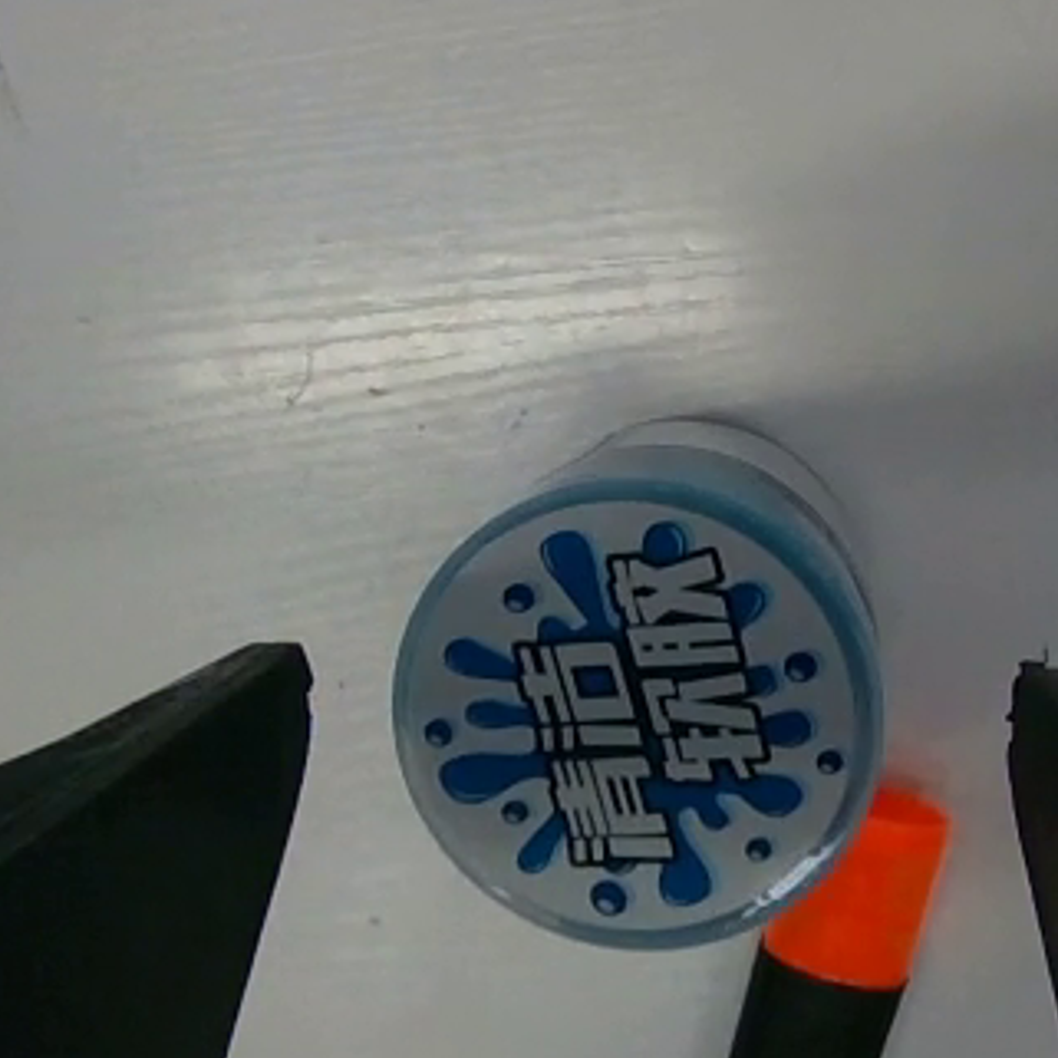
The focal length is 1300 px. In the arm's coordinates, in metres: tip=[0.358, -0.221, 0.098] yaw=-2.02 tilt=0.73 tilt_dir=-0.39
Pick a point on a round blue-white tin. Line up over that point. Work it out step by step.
Round blue-white tin: at (641, 697)
Spot straight below the gripper: (660, 656)
Error right in the picture ≈ -0.002 m
Error up in the picture ≈ -0.005 m
Picture right, in the arm's axes = (cos(yaw), sin(yaw)) = (cos(-2.02), sin(-2.02)) = (-0.434, -0.901)
Picture up, in the arm's axes = (-sin(yaw), cos(yaw)) = (0.901, -0.434)
Move = error right · picture right + error up · picture up = -0.002 · (-0.434, -0.901) + (-0.005) · (0.901, -0.434) = (-0.004, 0.004) m
Target = tip + move = (0.358, -0.221) + (-0.004, 0.004) = (0.354, -0.217) m
Length of the move = √((-0.004)² + 0.004²) = 0.006 m
Already lined up (within 0.02 m)? 0.006 < 0.02, so yes
